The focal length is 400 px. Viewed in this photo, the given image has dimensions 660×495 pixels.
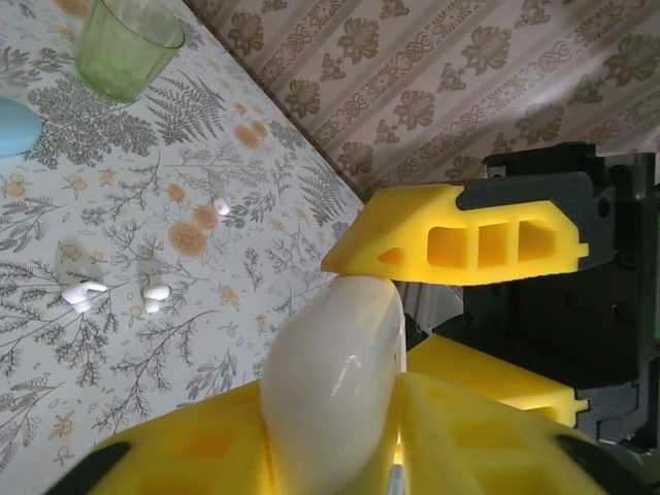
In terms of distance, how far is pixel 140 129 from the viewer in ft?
1.405

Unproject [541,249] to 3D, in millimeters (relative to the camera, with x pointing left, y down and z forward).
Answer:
(-55, 0, 105)

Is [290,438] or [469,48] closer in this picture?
[290,438]

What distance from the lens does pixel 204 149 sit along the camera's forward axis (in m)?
0.486

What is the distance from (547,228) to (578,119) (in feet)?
2.070

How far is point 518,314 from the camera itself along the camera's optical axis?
0.500ft

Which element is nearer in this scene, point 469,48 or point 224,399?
point 224,399

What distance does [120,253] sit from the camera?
13.48 inches

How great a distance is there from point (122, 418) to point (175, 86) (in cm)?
39.8

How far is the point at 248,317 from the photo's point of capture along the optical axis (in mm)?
406

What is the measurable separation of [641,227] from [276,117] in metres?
0.601

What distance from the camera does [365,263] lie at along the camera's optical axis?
0.101 meters

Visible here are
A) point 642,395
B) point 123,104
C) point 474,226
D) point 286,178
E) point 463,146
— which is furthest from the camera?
point 463,146

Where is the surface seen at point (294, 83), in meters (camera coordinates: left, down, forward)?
(0.068, -0.287, 0.695)

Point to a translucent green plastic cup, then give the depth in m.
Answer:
(127,46), 0.364 m

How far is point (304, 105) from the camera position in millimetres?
711

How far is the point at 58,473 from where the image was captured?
0.243 m

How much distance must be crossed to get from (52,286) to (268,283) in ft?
0.686
